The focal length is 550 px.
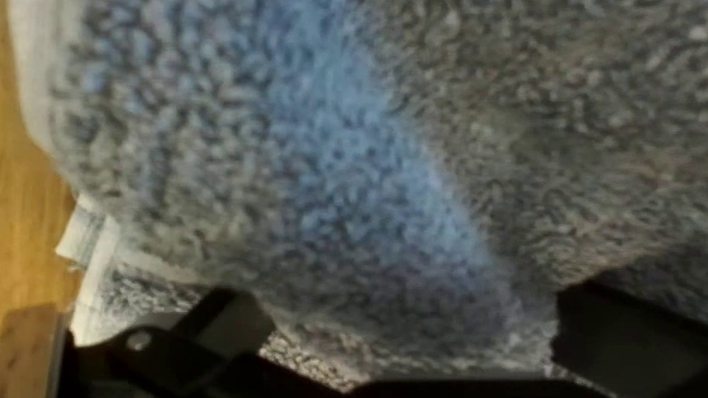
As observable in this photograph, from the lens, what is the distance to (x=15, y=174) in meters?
0.16

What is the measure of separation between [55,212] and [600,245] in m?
0.15

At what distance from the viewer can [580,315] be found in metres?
0.14

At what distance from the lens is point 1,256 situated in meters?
0.18

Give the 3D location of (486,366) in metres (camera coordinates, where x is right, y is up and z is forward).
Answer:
(0.034, -0.044, 0.147)

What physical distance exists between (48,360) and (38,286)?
0.11 metres

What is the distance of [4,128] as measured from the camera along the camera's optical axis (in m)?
0.15

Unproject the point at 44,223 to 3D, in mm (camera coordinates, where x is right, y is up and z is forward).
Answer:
(-100, -8, 170)

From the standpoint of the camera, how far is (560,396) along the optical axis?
3.73 inches

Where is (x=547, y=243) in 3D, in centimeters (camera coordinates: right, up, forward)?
(4.5, -1.0, 13.3)

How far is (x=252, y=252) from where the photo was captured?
0.12m

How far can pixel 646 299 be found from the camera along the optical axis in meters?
0.14

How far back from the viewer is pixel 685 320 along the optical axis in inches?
4.75

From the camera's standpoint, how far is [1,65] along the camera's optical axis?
0.14 m
